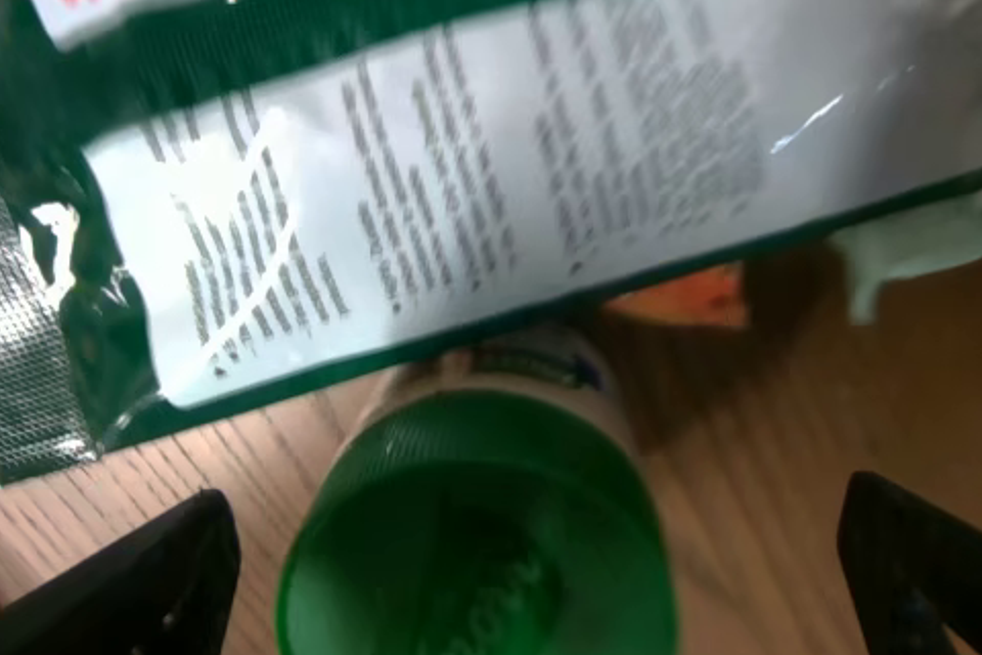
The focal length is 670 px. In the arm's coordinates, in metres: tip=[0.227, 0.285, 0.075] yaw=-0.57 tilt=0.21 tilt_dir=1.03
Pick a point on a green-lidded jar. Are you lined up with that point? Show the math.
Green-lidded jar: at (475, 559)
Spot straight below the gripper: (520, 541)
Error right in the picture: about -0.006 m
Error up in the picture: about 0.000 m
Picture right, in the arm's axes = (cos(yaw), sin(yaw)) = (cos(-0.57), sin(-0.57)) = (0.842, -0.540)
Picture up, in the arm's axes = (-sin(yaw), cos(yaw)) = (0.540, 0.842)
Move = error right * picture right + error up * picture up = -0.006 * (0.842, -0.540) + 0.000 * (0.540, 0.842) = (-0.005, 0.003) m
Target = tip + move = (0.227, 0.285) + (-0.005, 0.003) = (0.222, 0.288) m
Length of the move = sqrt((-0.005)^2 + 0.003^2) = 0.006 m
Lined up (within 0.02 m)? 0.006 < 0.02, so yes
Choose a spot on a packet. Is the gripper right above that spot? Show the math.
Packet: at (271, 158)
Spot straight below the gripper: (520, 541)
Error right in the picture: about -0.043 m
Error up in the picture: about 0.053 m
Picture right, in the arm's axes = (cos(yaw), sin(yaw)) = (cos(-0.57), sin(-0.57)) = (0.842, -0.540)
Picture up, in the arm's axes = (-sin(yaw), cos(yaw)) = (0.540, 0.842)
Move = error right * picture right + error up * picture up = -0.043 * (0.842, -0.540) + 0.053 * (0.540, 0.842) = (-0.008, 0.068) m
Target = tip + move = (0.227, 0.285) + (-0.008, 0.068) = (0.219, 0.353) m
Length of the move = sqrt((-0.008)^2 + 0.068^2) = 0.068 m
Lined up (within 0.02 m)? 0.068 >= 0.02, so no
